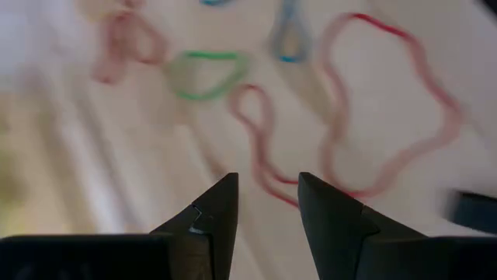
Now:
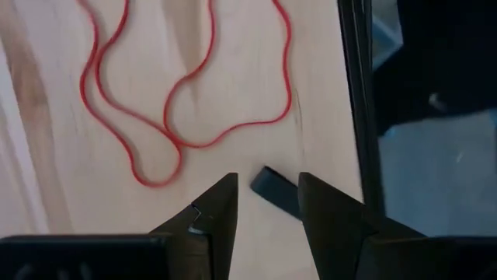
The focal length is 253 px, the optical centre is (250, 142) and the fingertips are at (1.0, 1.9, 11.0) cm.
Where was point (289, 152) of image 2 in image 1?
[483, 169]
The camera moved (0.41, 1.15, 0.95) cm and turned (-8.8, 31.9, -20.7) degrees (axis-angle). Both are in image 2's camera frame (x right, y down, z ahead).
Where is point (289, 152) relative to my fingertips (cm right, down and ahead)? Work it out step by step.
Match in image 1: (483, 169)
Lens distortion: small, but the point shifts too little to triangulate reliably
Depth ≈ 18.3 cm
Right of the camera = (x - centre x) × depth / focal length = (289 - 250) × 18.3 / 253 = 2.8 cm
Down from the camera = (y - centre y) × depth / focal length = (152 - 142) × 18.3 / 253 = 0.7 cm
From the fingertips = (right, down, depth) - fingertips = (2.8, 0.7, 18.3) - (1.0, 1.9, 11.0) = (1.8, -1.2, 7.3) cm
Is that point where the fingertips would close? no
